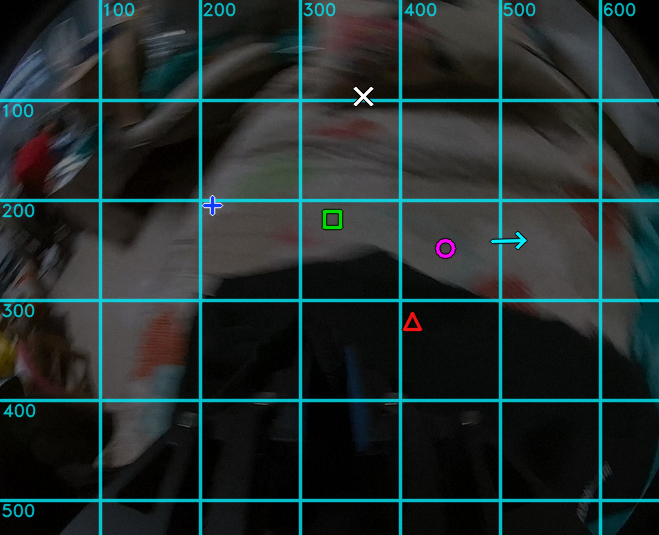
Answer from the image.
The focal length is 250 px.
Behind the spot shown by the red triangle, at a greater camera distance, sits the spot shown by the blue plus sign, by 11.5 centimeters.
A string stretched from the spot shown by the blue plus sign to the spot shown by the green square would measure 15.4 centimeters.
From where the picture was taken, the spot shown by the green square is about 21.9 centimeters away.
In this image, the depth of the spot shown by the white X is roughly 26.4 centimeters.
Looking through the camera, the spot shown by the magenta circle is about 18.6 centimeters away.
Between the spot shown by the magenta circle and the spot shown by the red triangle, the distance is 7.4 centimeters.
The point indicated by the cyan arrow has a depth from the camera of 16.7 centimeters.
